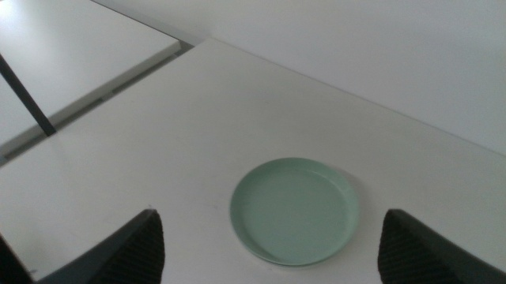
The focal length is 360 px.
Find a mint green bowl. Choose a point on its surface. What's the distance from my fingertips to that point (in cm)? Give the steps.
Where the fingertips would meet: pixel (269, 240), depth: about 11.9 cm
Mint green bowl: pixel (294, 204), depth: about 54.4 cm
Ahead = object depth - fingertip depth = 54.4 - 11.9 = 42.5 cm
Right of the fingertips: about 6.4 cm
Down from the fingertips: about 6.1 cm
Straight-line distance = sqrt(ahead^2 + right^2 + down^2) = sqrt(42.5^2 + 6.4^2 + 6.1^2) = 43.4 cm
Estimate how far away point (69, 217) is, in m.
0.57
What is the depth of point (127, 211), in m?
0.56
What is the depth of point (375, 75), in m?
0.65
